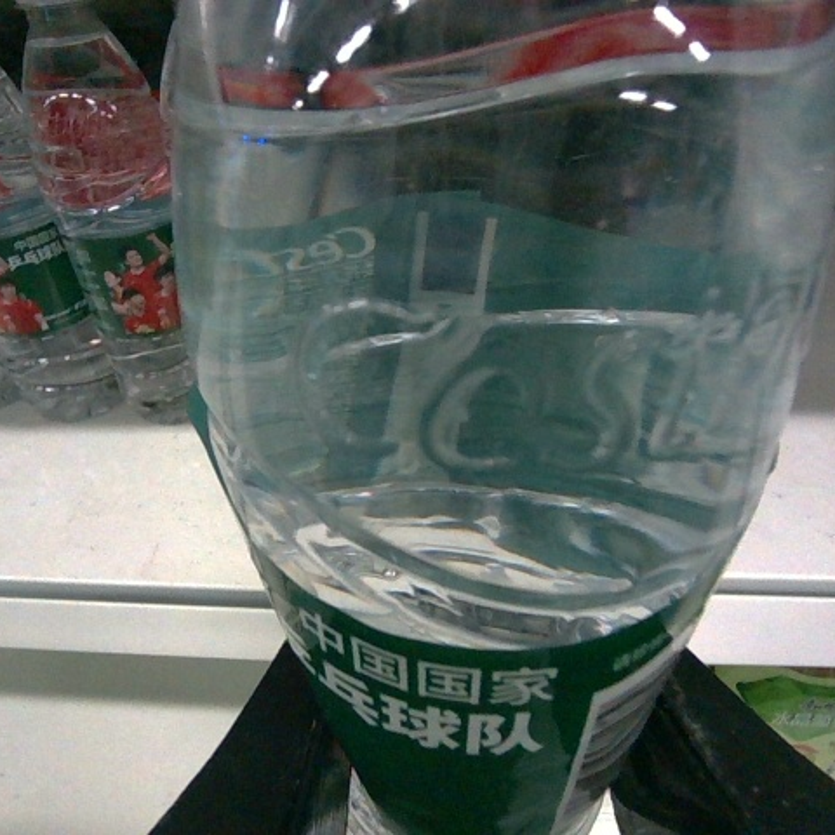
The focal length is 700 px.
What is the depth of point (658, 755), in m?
0.072
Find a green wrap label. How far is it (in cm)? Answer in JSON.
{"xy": [21, 277], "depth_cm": 33.3}
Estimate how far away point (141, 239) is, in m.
0.314
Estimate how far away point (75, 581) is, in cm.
30.3
